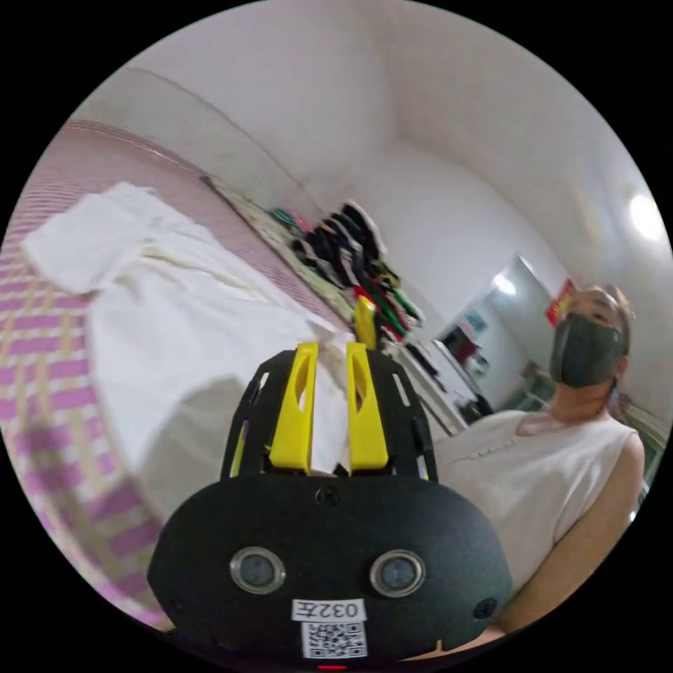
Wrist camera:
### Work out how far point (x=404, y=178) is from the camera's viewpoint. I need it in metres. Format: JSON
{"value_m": 2.06}

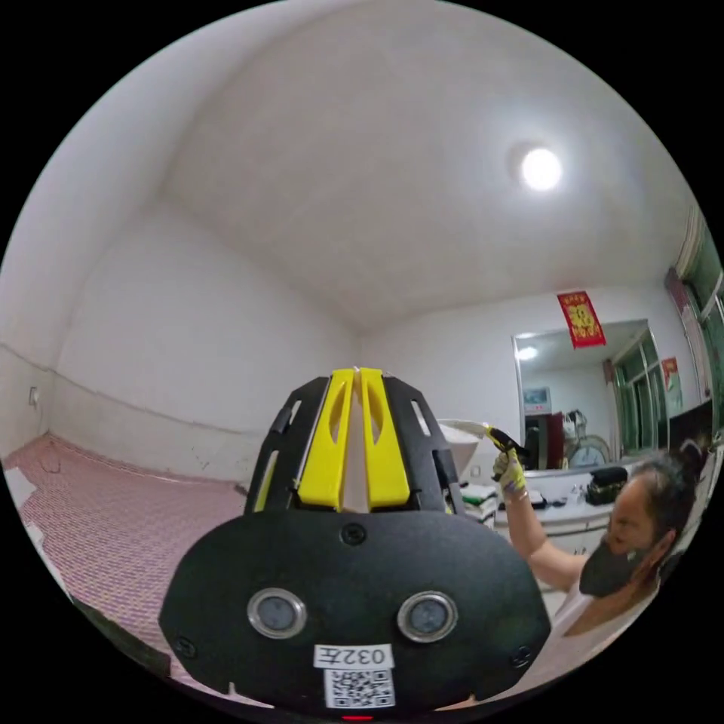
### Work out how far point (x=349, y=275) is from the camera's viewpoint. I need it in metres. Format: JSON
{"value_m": 2.45}

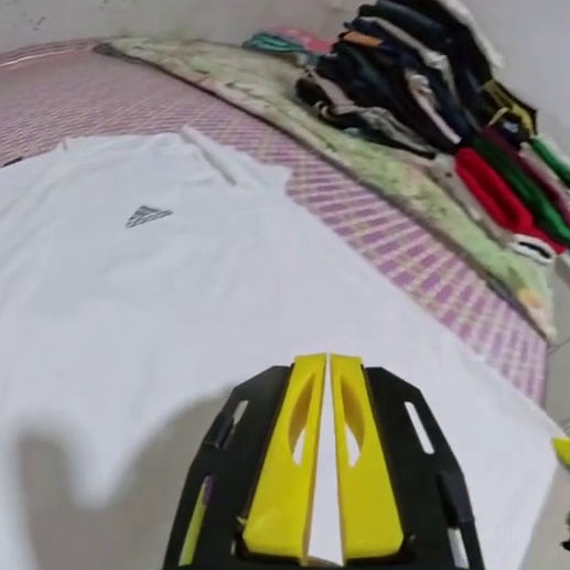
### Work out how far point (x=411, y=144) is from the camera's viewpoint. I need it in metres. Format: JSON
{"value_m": 0.88}

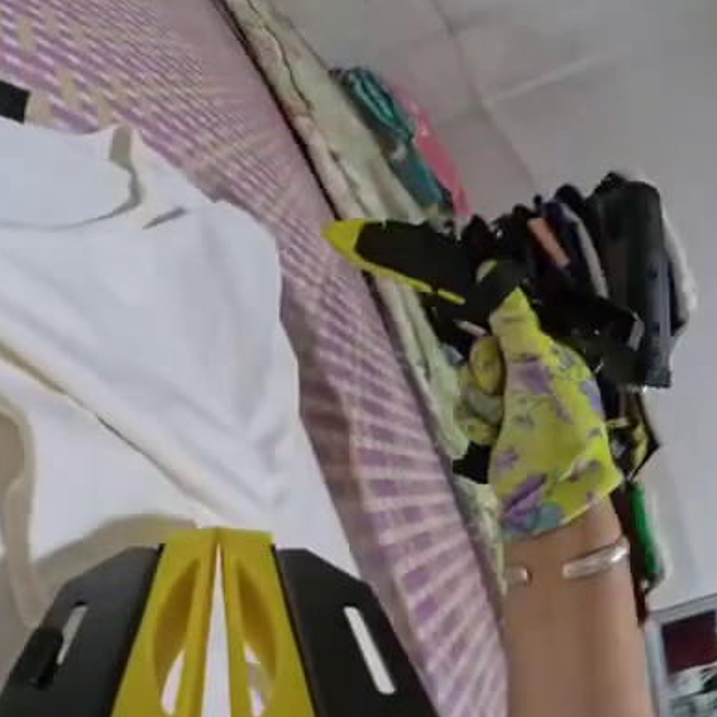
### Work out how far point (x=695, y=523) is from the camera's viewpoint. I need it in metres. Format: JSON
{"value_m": 1.91}

